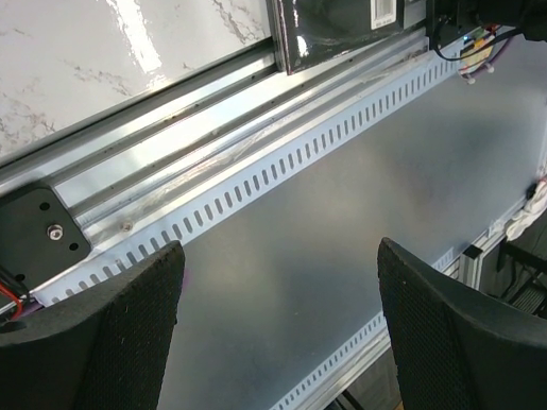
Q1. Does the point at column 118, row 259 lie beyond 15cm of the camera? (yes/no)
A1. Yes

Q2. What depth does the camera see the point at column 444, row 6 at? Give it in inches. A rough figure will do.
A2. The camera is 17in from the point at column 444, row 6.

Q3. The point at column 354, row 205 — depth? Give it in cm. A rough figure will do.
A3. It's about 51cm away.

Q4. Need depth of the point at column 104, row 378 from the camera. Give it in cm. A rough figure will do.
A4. About 8cm from the camera.

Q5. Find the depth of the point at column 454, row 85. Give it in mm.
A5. Its depth is about 535mm.

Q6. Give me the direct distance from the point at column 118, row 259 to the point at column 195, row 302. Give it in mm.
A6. Looks like 104mm.

